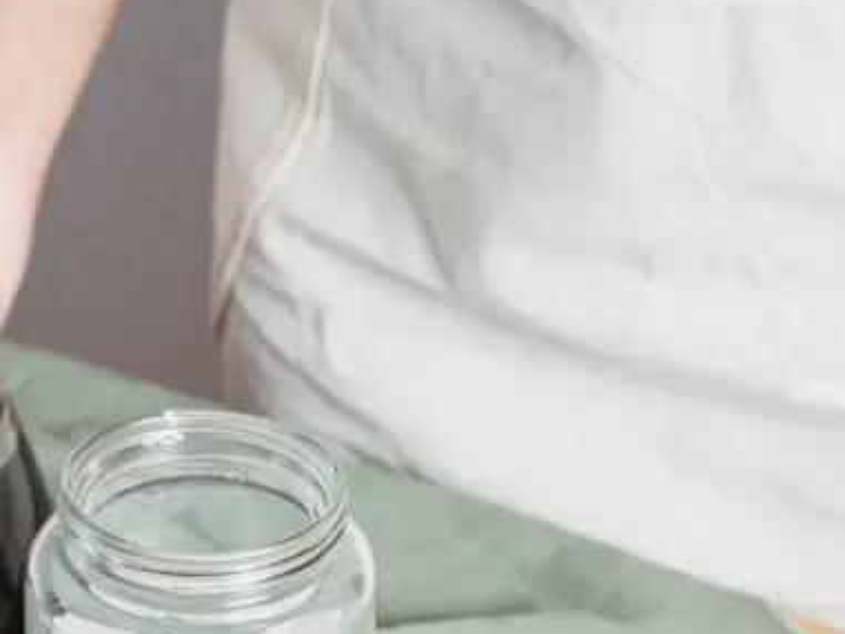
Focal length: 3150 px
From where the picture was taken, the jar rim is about 84 cm away.
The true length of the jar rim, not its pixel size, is 7 cm.
